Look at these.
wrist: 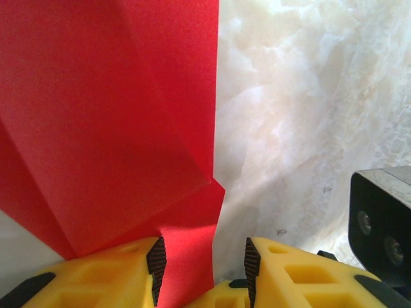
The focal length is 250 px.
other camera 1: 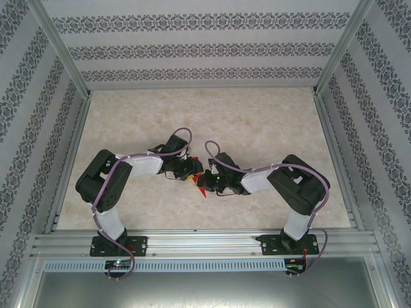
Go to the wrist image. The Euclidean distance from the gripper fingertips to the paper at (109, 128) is 6 cm.
